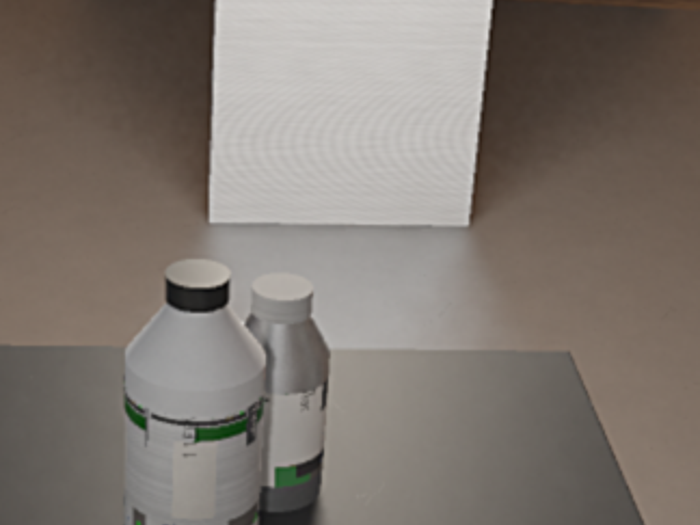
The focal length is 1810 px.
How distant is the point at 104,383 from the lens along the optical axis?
101.6 centimetres

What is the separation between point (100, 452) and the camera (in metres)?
0.948

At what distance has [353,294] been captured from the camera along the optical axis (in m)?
2.682

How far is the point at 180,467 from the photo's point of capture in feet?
2.730

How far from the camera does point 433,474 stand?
95.2 cm

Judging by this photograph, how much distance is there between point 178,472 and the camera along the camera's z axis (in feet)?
2.734

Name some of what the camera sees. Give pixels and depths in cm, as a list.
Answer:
- bottle [193,426]: 82.3 cm
